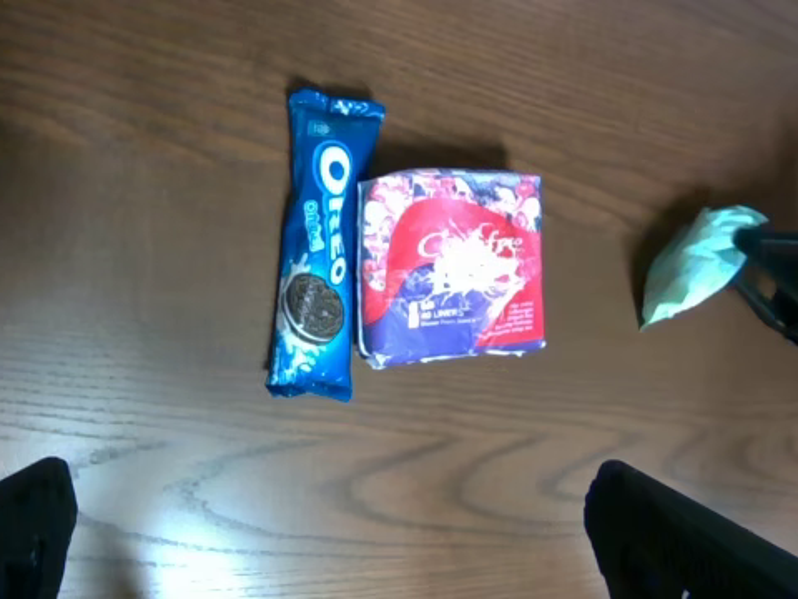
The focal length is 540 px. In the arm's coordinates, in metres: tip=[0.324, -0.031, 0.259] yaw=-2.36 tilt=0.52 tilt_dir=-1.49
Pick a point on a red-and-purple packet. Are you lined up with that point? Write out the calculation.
Red-and-purple packet: at (449, 222)
Going straight down, the gripper lands at: (181, 325)
Offset right in the image ≈ 0.157 m
Offset up in the image ≈ 0.066 m
Image right, in the arm's axes = (cos(yaw), sin(yaw)) = (cos(-2.36), sin(-2.36)) = (-0.710, -0.704)
Image up, in the arm's axes = (-sin(yaw), cos(yaw)) = (0.704, -0.710)
Move = offset right · image right + offset up · image up = 0.157 · (-0.710, -0.704) + 0.066 · (0.704, -0.710) = (-0.065, -0.157) m
Goal = tip + move = (0.324, -0.031) + (-0.065, -0.157) = (0.259, -0.188) m
Length of the move = √((-0.065)² + (-0.157)²) = 0.170 m
Lined up (within 0.02 m)? 0.170 ≥ 0.02, so no
